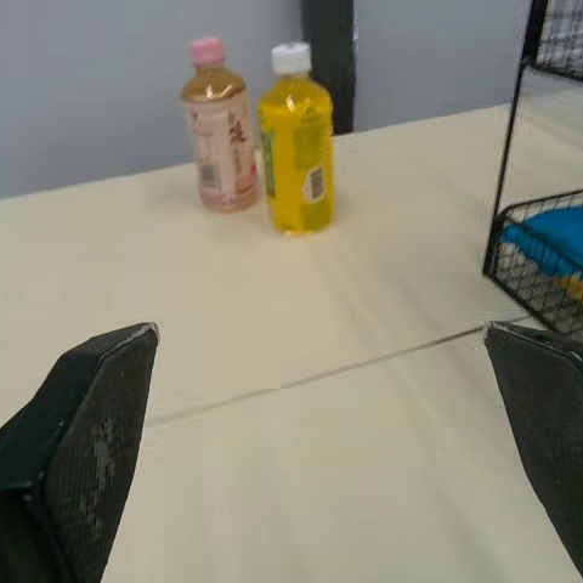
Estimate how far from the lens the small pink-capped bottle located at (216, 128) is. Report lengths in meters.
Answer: 0.430
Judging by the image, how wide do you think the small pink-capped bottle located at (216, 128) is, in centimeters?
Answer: 5.5
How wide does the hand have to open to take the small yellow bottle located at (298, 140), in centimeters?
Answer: 5.7
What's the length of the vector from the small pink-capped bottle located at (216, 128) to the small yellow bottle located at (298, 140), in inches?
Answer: 3.6
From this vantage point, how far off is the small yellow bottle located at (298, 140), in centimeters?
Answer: 37.9
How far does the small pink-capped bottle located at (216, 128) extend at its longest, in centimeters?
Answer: 15.5
